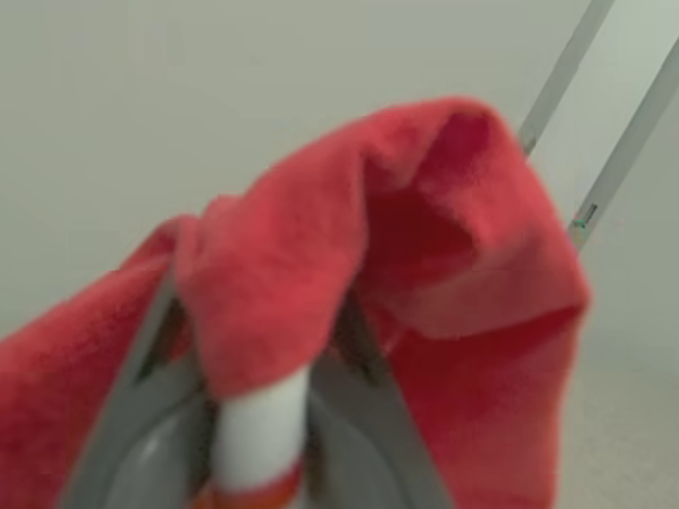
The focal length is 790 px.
Operator: Check whether the distance from the camera to the point at (558, 27) is below 80 cm. True or false?
Robot: False.
Operator: camera-to-point at (307, 81) minus camera-to-point at (3, 242)?
Robot: Roughly 15.8 cm farther from the camera.
Operator: Which one's further back, the point at (183, 196) or the point at (597, 5)?
Robot: The point at (597, 5) is further away.
Operator: Find the depth of the point at (644, 242).
Robot: 106.2 cm or so.
Operator: Please report the distance between the lens and the point at (638, 34).
Robot: 109.0 cm or so.
